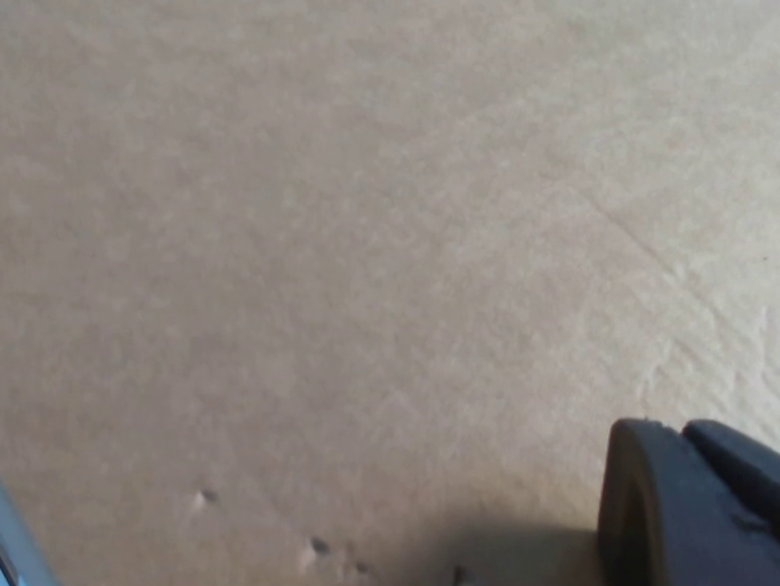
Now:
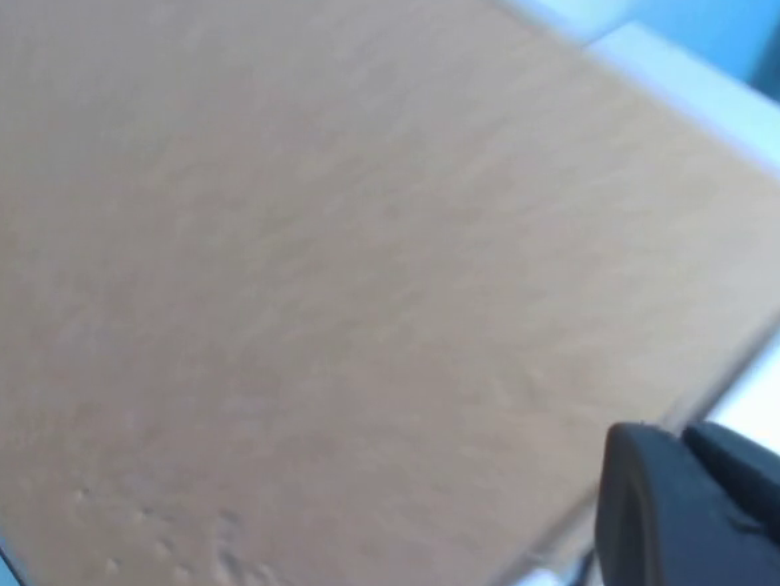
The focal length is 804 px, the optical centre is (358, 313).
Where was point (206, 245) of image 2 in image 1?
[385, 87]
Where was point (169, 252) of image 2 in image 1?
[326, 88]
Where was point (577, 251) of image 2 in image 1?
out of view
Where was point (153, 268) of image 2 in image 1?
[300, 109]
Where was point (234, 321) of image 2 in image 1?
[437, 215]
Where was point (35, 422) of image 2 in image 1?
[99, 338]
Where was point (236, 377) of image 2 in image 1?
[446, 308]
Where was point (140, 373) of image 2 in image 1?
[283, 278]
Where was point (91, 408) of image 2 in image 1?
[199, 325]
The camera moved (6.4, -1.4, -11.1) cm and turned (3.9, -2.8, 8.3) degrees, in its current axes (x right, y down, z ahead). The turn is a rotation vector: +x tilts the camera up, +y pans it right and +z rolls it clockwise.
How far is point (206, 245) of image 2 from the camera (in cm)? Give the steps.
In image 1: (385, 87)
Lens distortion: small
Corrected for the turn = (385, 87) rotated by (-3.9, 2.8, -8.3) degrees = (395, 140)
Parallax in x = 395 − 206 = 189 px
Pixels from centre = 395 − 358 = 37 px
Depth = (focal length × move right − pixels from centre × move ahead) / parallax = (804 × 6.4 − 37 × (-11.1)) / 189 = (5145.6 − (-410.7)) / 189 = 5556.3 / 189 = 29.4 cm
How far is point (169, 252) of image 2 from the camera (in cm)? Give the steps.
In image 1: (326, 88)
Lens distortion: small
Corrected for the turn = (326, 88) rotated by (-3.9, 2.8, -8.3) degrees = (338, 150)
Parallax in x = 338 − 169 = 169 px
Pixels from centre = 338 − 358 = -20 px
Depth = (focal length × move right − pixels from centre × move ahead) / parallax = (804 × 6.4 − (-20) × (-11.1)) / 169 = (5145.6 − 222) / 169 = 4923.6 / 169 = 29.1 cm
